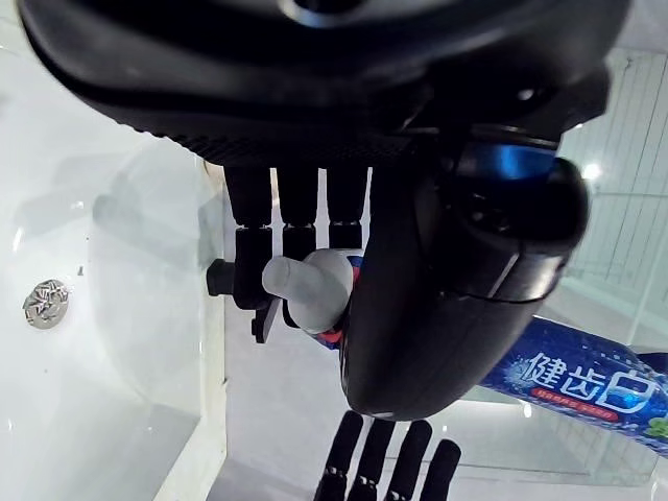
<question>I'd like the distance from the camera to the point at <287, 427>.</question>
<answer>about 634 mm</answer>
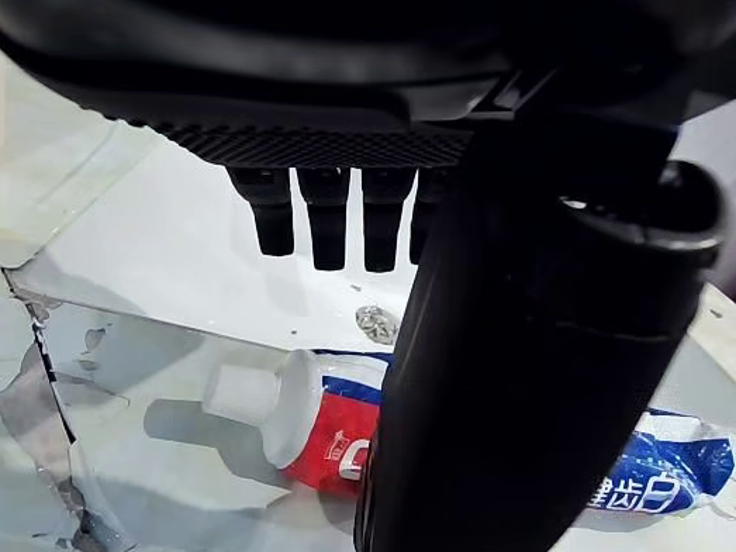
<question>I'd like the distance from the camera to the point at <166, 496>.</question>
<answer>about 116 mm</answer>
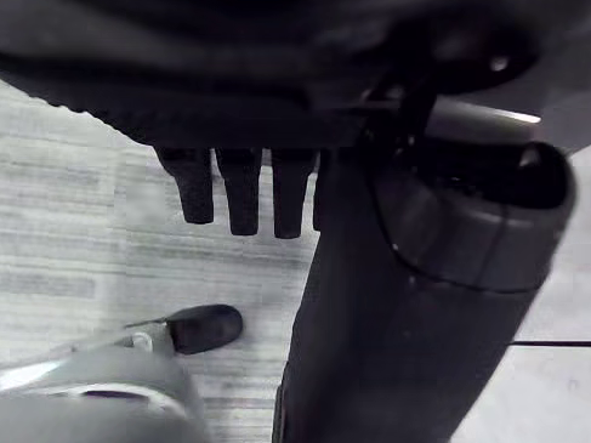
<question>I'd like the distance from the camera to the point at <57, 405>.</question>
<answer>about 121 mm</answer>
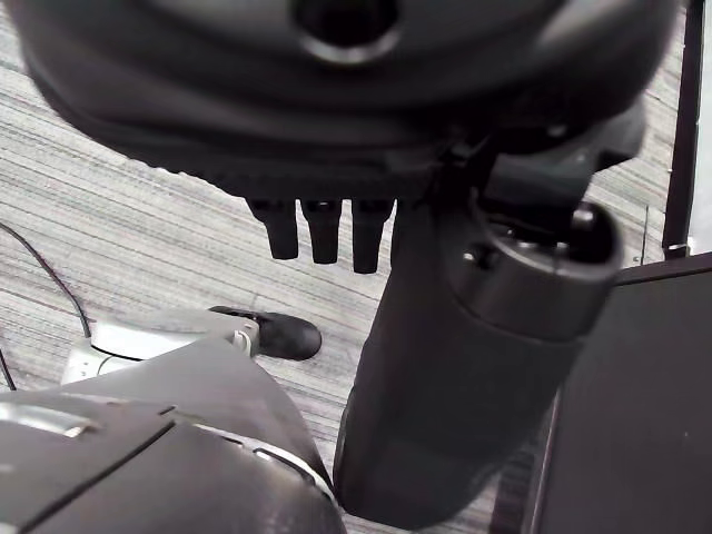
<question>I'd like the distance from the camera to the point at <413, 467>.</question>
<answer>about 79 mm</answer>
